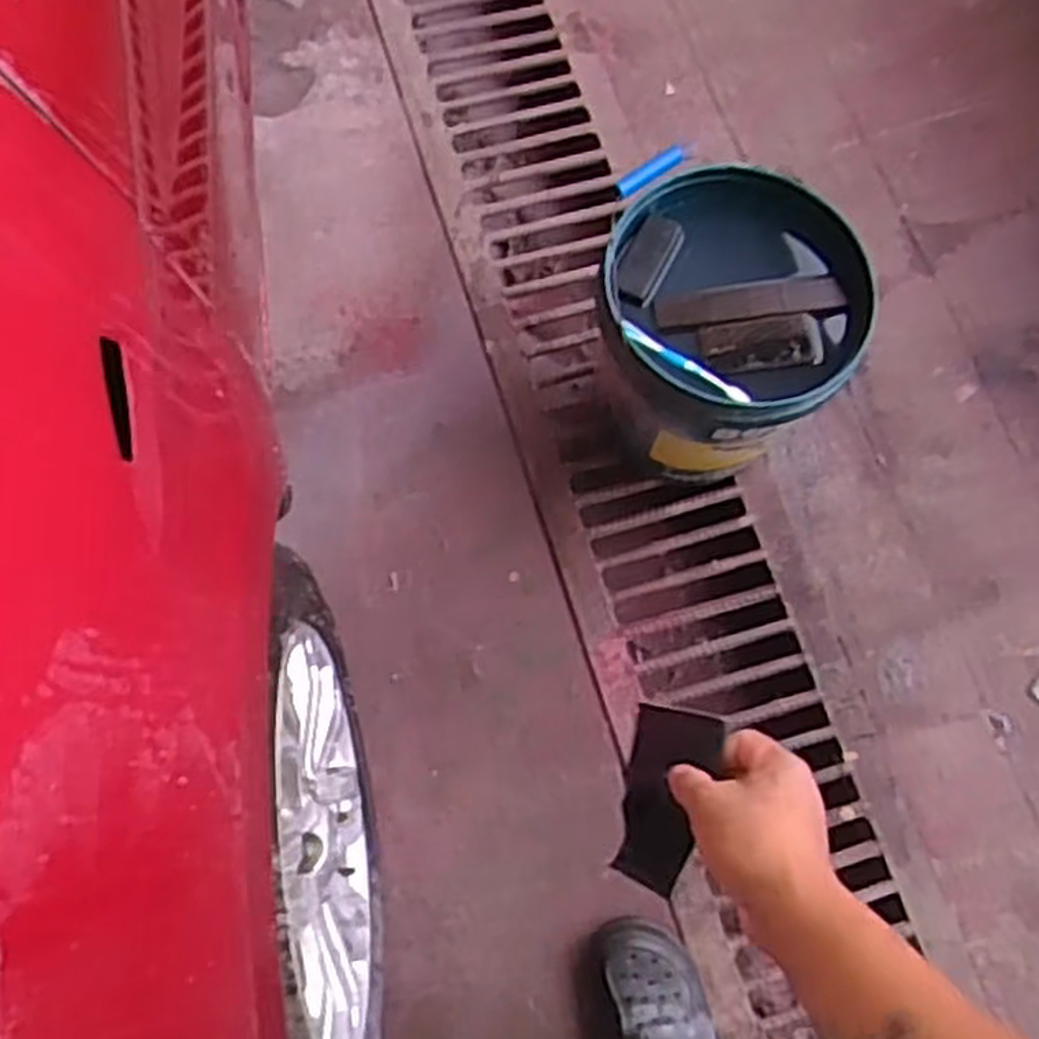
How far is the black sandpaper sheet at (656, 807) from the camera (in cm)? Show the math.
Endpoints: (689, 709), (649, 890)
Physical size ~ 12.0 cm
Size in the image = sqrt((689 - 649)**2 + (890 - 709)**2) = 185 px
Focal length ~ 1010 px
Depth = focal length * physical size / size in the image = 1010 * 12.0 / 185 = 65.5 cm
